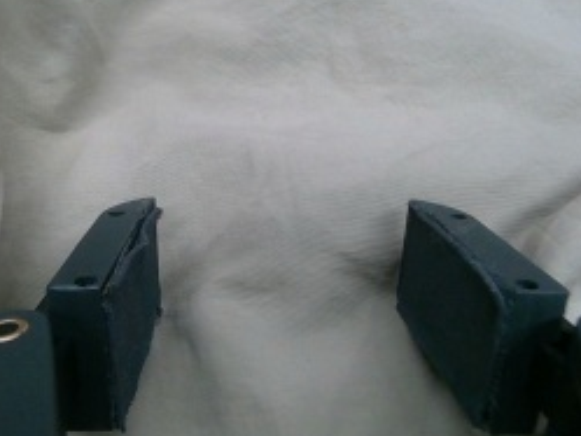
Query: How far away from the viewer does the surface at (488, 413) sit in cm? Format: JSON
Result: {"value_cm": 7.6}
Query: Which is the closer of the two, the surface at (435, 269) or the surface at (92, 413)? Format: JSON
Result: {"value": "surface at (92, 413)"}
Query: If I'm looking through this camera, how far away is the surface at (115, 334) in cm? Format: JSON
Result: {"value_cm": 6.8}
